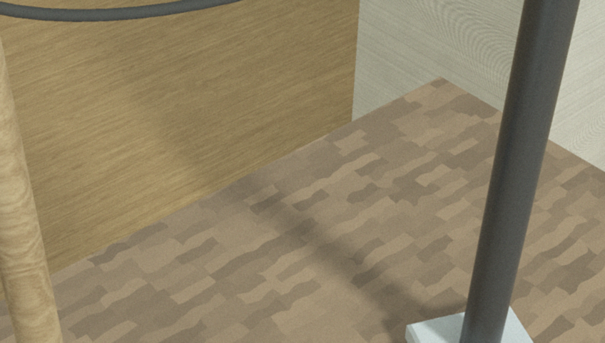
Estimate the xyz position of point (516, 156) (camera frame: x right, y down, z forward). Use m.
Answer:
(0.101, -0.007, 0.448)

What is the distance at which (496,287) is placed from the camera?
502 mm

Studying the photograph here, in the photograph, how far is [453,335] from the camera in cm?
55.6

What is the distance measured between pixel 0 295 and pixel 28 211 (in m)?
1.56

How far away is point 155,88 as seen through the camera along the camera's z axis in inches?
95.43

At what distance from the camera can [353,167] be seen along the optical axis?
700 mm

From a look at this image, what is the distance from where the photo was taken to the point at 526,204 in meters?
0.47

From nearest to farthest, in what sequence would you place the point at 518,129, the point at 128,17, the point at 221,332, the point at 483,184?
the point at 128,17 → the point at 518,129 → the point at 221,332 → the point at 483,184

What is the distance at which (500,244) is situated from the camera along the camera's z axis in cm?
48.3

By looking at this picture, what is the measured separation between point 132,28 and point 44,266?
2.32 metres

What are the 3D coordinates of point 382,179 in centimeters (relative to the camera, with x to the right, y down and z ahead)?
(5.8, 0.5, 69.0)

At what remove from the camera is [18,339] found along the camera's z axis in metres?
0.43

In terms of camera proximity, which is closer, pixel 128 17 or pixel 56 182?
pixel 128 17

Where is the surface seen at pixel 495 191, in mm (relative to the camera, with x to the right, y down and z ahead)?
(95, 10, 467)

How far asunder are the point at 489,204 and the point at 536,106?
66 millimetres

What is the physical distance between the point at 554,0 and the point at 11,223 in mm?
241

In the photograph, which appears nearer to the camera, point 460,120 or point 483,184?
point 483,184

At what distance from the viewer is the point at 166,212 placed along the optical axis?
6.738 feet

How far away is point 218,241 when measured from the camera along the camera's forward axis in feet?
2.08

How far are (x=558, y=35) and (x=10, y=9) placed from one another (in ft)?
0.74

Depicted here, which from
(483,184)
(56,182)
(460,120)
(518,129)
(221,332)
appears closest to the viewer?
(518,129)

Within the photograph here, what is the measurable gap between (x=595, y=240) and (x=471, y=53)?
52.7 centimetres
